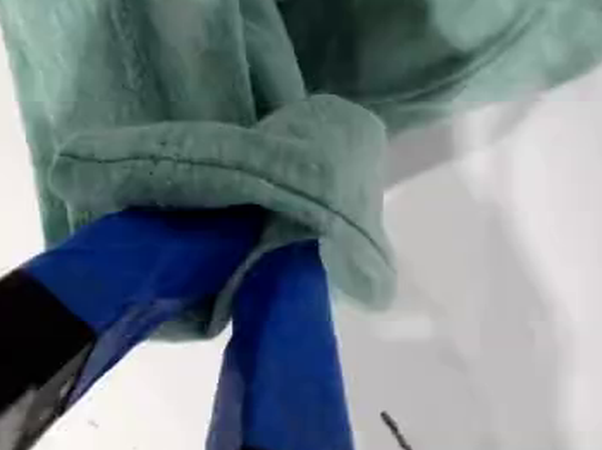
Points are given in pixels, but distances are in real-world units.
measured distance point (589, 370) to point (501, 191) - 2.3 inches
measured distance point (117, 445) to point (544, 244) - 7.3 inches
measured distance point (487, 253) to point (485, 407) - 2.2 inches
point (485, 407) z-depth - 9.9 inches
